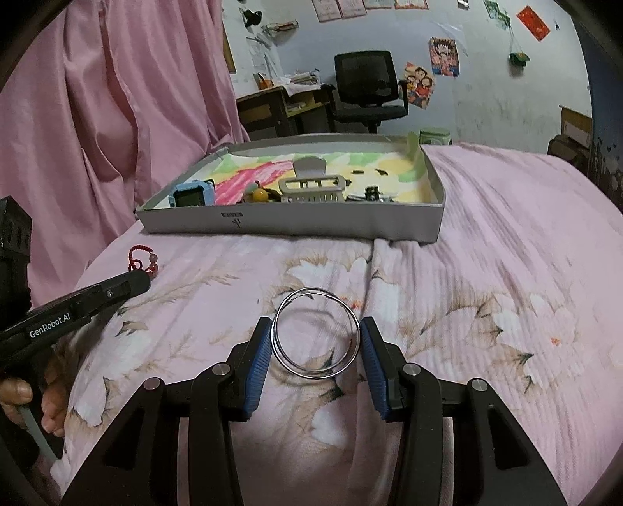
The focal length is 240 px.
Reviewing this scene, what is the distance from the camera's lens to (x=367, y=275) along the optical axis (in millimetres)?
158

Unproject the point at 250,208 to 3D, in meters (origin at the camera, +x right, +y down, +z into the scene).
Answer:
(-0.053, -0.046, 0.195)

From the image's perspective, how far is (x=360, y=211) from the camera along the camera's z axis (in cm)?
17.5

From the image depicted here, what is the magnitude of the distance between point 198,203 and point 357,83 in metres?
1.796

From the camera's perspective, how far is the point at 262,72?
1.313m

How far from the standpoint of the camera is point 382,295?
0.141 metres

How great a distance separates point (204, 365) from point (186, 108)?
93.7 centimetres

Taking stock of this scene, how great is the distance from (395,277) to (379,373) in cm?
8.3

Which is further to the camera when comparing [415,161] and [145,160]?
[145,160]

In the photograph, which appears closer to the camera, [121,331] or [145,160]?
[121,331]

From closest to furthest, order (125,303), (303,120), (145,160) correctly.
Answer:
1. (125,303)
2. (145,160)
3. (303,120)

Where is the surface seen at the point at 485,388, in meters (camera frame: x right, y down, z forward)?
(0.059, 0.043, 0.058)

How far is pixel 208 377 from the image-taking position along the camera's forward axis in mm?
69

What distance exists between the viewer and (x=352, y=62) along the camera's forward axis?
133.2 cm

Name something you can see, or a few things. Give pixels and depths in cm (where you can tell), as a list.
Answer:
- pink curtain [97, 117]
- desk [273, 105]: 86.9 cm
- tray [312, 224]: 19.3 cm
- office chair [366, 86]: 141.3 cm
- red bracelet [140, 259]
- thin silver bangle [312, 375]

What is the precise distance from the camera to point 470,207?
20.9cm

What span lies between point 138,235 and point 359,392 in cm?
32.9

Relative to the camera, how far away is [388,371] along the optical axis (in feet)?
0.244
